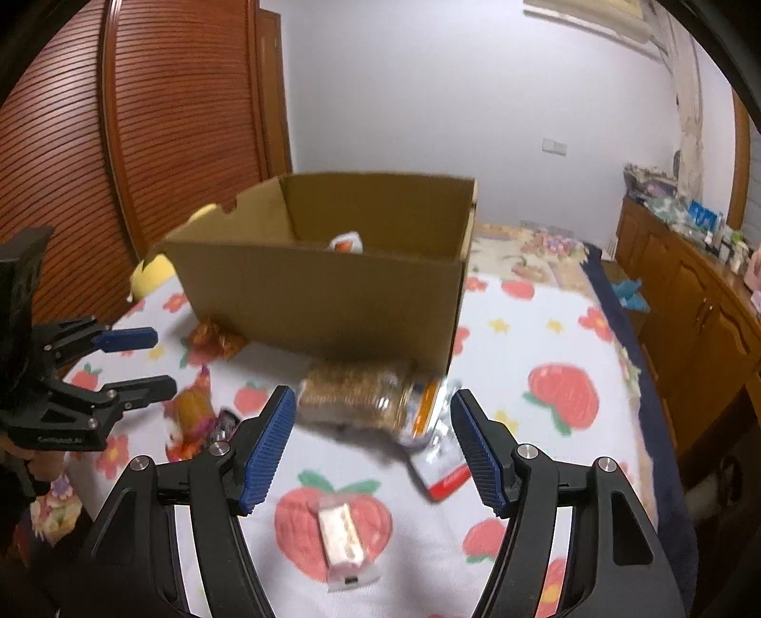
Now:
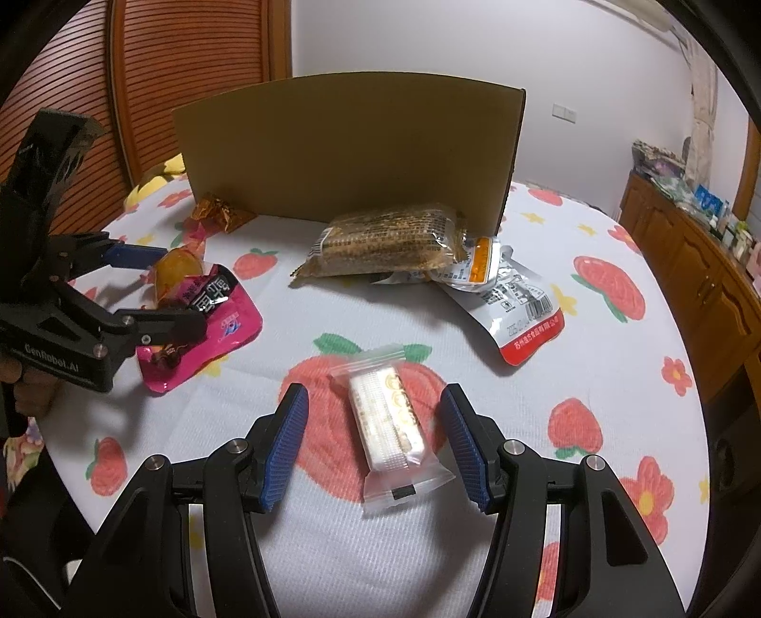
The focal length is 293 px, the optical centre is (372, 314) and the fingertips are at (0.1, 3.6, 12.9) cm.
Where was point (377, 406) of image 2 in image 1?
[335, 530]
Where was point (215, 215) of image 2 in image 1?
[214, 341]
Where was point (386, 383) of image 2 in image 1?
[341, 516]
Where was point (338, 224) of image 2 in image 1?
[312, 378]
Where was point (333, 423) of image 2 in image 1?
[310, 534]
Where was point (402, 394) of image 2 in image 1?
[351, 524]
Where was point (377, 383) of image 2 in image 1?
[335, 516]
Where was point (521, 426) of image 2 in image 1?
[442, 542]
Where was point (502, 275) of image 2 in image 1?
[439, 424]
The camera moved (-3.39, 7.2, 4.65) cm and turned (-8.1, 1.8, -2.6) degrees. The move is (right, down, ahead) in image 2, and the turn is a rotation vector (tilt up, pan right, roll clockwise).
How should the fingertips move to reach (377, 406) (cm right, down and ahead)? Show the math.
Same point in image 1: (335, 530)
Lens distortion: too large to triangulate
Estimated depth ≈ 10.7 cm
Right of the camera = (x - centre x) · depth / focal length = (377 - 372) · 10.7 / 293 = 0.2 cm
Down from the camera = (y - centre y) · depth / focal length = (406 - 314) · 10.7 / 293 = 3.4 cm
Offset = (right, down, depth) - fingertips = (0.2, 3.4, 10.7) - (0.1, 3.6, 12.9) = (0.1, -0.2, -2.2) cm
Between the fingers? yes
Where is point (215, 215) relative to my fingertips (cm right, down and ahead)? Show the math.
Same point in image 1: (214, 341)
Lens distortion: too large to triangulate
Estimated depth ≈ 23.8 cm
Right of the camera ≈ -14.8 cm
Down from the camera ≈ -9.4 cm
Offset = (right, down, depth) - fingertips = (-14.8, -9.4, 23.8) - (0.1, 3.6, 12.9) = (-14.9, -13.0, 10.9) cm
Between the fingers? no
